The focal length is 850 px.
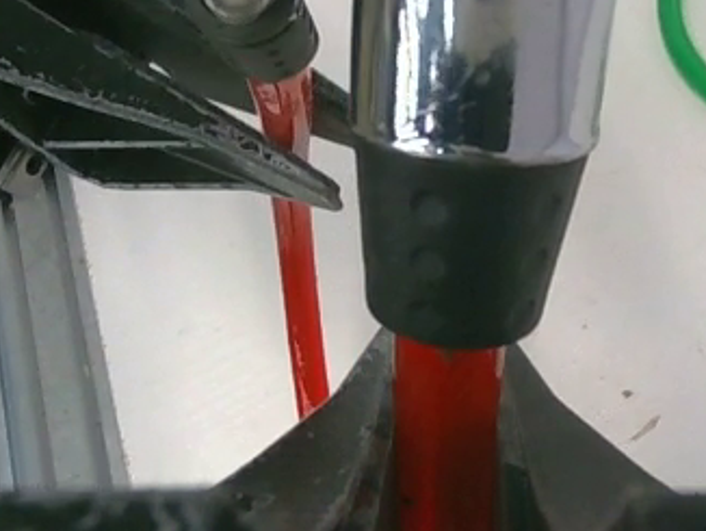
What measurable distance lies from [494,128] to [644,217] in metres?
0.325

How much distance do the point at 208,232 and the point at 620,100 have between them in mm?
224

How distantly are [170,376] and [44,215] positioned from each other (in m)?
0.140

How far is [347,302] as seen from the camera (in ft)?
1.362

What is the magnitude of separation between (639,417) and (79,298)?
0.989 feet

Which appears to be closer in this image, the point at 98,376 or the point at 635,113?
the point at 635,113

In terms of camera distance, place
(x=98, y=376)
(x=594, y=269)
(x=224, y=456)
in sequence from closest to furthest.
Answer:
(x=594, y=269) < (x=224, y=456) < (x=98, y=376)

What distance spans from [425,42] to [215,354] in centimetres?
37.1

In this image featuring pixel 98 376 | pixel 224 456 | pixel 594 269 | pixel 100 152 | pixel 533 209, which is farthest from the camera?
pixel 98 376

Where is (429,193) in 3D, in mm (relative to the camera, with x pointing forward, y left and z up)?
(80, -7, 7)

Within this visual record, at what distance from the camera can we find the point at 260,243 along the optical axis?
0.445 m

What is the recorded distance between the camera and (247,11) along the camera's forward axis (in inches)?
5.10

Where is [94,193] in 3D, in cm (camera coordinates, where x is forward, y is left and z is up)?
(50.0, 14.6, 4.1)

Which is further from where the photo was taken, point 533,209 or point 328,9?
point 328,9

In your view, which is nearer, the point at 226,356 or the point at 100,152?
the point at 100,152

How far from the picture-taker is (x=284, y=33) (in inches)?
5.40

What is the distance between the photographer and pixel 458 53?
7.3 cm

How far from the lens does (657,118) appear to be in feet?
1.288

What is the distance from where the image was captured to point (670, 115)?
39.0 centimetres

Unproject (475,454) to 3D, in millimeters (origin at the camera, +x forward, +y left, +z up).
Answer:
(99, -15, -22)

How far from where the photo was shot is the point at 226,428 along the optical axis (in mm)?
414

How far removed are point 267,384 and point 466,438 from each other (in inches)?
12.73

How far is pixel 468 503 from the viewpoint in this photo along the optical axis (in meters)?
0.101
